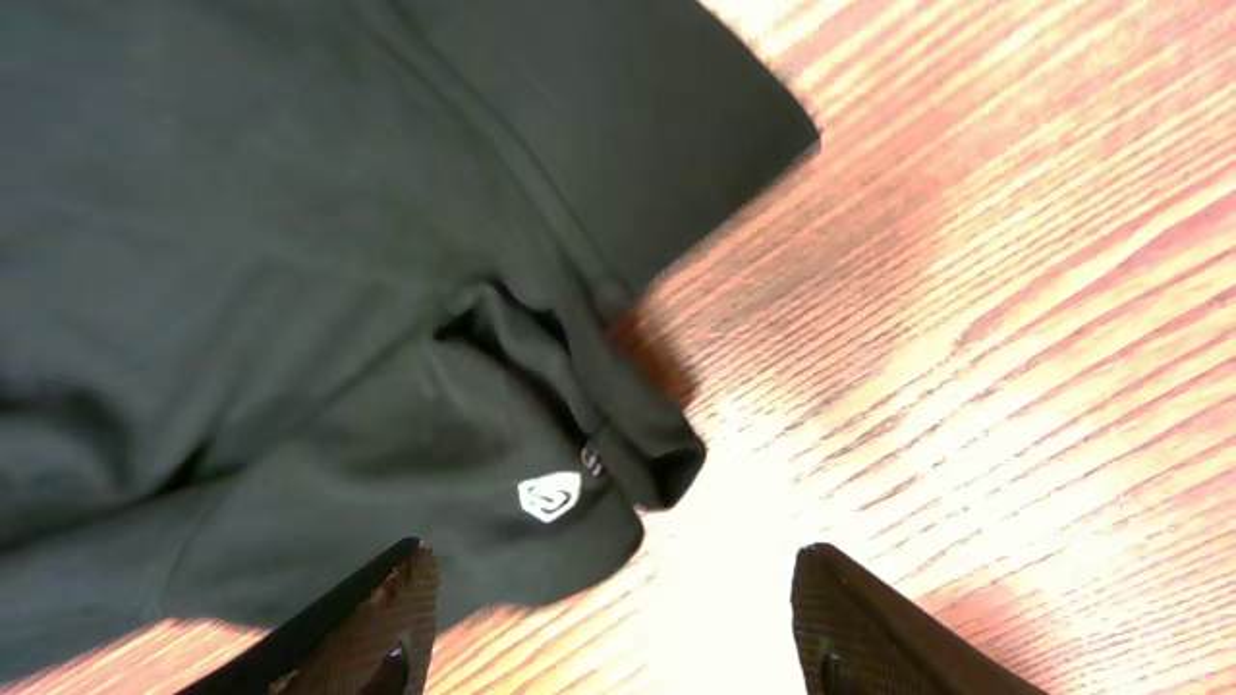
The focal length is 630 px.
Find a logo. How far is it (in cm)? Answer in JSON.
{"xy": [551, 491], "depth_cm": 21.1}
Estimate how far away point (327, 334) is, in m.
0.211
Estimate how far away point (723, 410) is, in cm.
20.1
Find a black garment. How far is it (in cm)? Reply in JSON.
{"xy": [350, 195], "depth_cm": 19.5}
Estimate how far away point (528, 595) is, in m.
0.229
